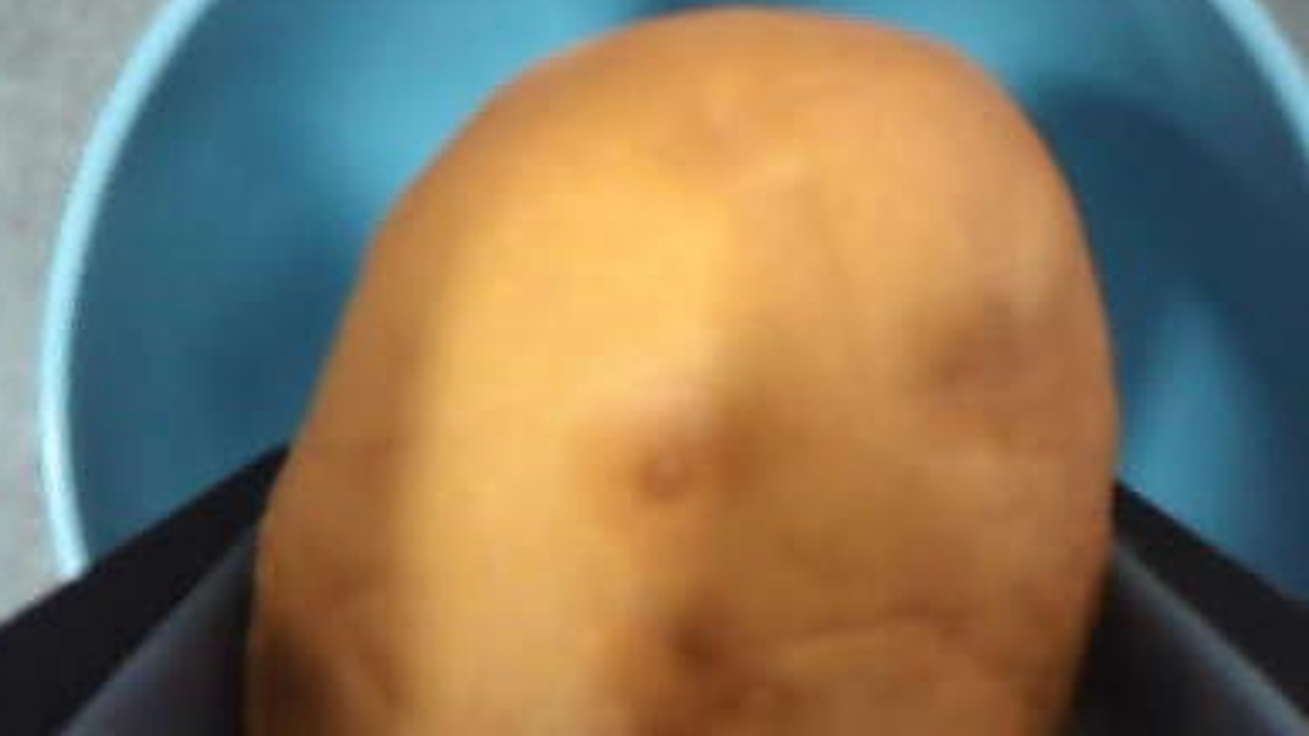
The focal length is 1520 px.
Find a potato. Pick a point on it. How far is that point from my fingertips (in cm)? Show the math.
Where the fingertips would meet: at (683, 483), depth ≈ 13.4 cm
Potato: at (683, 540), depth ≈ 8.3 cm
Ahead = object depth − fingertip depth = 8.3 − 13.4 = -5.1 cm
Right of the fingertips ≈ 0.0 cm
Down from the fingertips ≈ -0.7 cm
Total distance = √(ahead² + right² + down²) = √((-5.1)² + 0.0² + (-0.7)²) = 5.1 cm
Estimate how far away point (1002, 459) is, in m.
0.091
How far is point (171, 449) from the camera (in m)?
0.151
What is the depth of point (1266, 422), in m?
0.143
